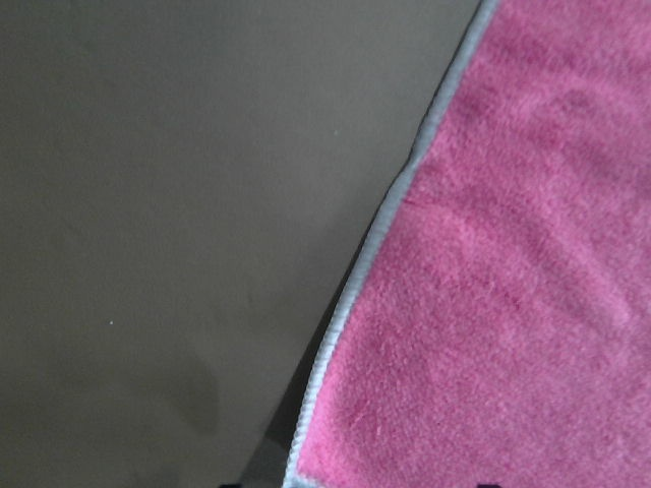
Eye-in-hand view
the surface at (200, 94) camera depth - 0.181 m
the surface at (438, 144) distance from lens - 0.188 m
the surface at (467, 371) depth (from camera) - 0.190 m
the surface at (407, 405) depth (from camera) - 0.188 m
